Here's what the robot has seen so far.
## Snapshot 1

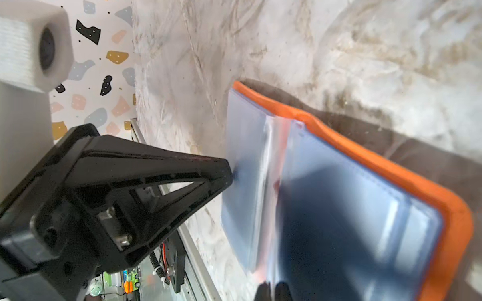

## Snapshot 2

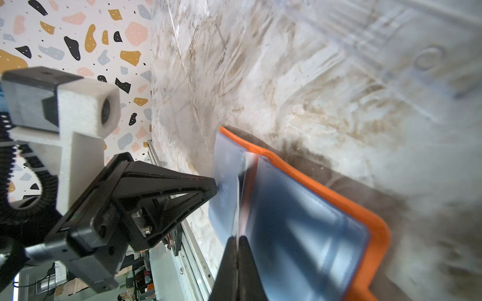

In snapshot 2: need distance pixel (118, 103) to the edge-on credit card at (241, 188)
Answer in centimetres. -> approximately 11.2 centimetres
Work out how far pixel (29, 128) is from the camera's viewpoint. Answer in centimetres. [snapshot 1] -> approximately 14.8 centimetres
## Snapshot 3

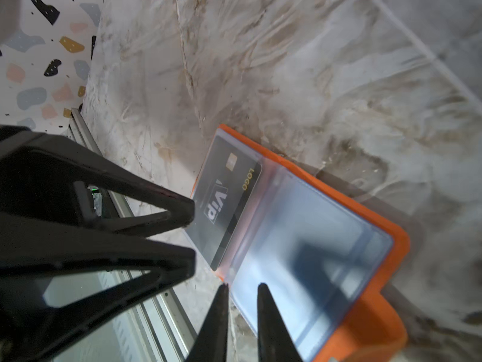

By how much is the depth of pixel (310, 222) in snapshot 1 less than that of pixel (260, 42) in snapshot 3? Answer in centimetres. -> 4.8 centimetres
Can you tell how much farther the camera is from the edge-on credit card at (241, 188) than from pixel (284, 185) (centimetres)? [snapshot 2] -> approximately 3.1 centimetres
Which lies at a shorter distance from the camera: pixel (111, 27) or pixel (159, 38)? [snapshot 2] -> pixel (159, 38)
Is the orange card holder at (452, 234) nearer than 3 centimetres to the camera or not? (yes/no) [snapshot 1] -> no
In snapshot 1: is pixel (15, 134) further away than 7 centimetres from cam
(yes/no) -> yes
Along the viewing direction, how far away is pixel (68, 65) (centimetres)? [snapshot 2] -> approximately 44.9 centimetres
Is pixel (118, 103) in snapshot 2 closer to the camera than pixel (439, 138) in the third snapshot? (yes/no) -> no
